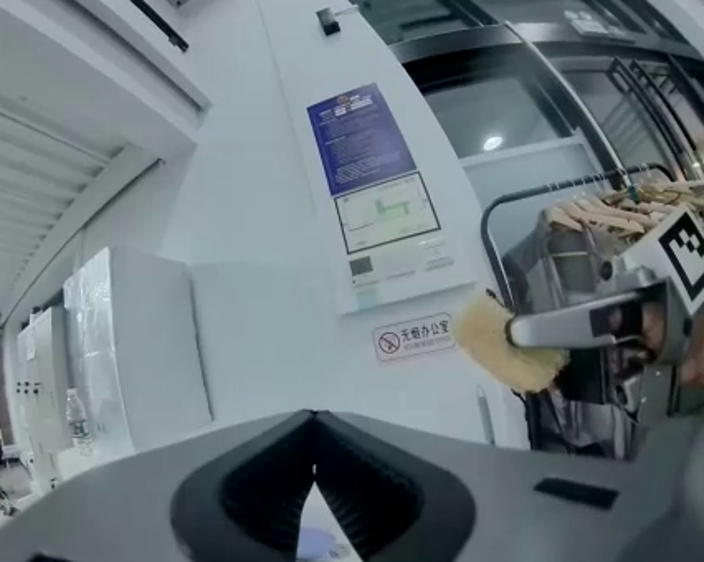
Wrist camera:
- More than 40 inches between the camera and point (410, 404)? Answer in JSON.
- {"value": false}
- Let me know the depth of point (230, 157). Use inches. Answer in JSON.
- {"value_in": 38.7}
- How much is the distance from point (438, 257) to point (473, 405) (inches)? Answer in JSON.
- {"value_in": 18.0}
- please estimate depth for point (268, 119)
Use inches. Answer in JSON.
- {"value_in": 38.5}
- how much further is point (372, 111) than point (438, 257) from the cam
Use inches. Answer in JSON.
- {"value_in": 4.4}
